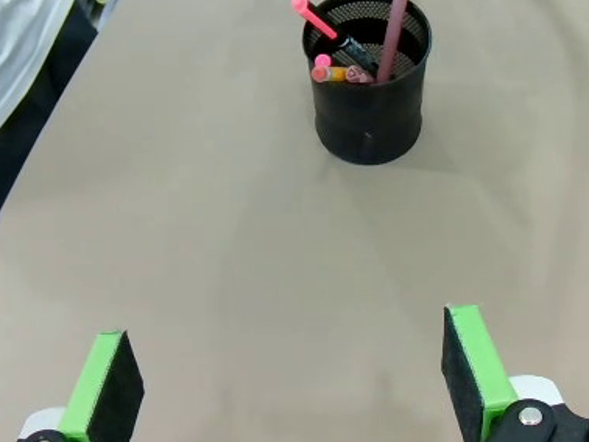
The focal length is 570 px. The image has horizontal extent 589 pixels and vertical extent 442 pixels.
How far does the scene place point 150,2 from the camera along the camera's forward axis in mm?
518

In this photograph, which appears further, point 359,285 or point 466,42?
point 466,42

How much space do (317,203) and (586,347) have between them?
0.219 metres

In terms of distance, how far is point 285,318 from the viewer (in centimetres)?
38.1

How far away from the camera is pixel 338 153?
16.48 inches

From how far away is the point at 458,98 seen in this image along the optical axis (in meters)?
0.432

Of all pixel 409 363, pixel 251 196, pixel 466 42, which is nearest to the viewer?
pixel 409 363

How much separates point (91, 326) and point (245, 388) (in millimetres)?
125

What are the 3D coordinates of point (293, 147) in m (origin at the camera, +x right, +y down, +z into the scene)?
(0.000, -0.057, 0.433)

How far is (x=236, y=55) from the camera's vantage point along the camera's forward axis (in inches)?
18.77

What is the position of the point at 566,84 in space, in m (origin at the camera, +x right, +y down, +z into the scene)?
(0.227, -0.110, 0.424)

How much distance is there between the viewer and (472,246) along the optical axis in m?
0.384

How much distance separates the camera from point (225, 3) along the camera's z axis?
504 millimetres

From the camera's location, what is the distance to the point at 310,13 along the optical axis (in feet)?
1.116

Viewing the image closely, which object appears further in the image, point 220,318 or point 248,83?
point 248,83

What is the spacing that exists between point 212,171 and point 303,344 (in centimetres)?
15.2

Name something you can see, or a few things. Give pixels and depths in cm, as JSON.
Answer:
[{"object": "holder", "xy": [370, 97], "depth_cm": 33.9}]

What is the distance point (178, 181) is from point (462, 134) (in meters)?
0.223
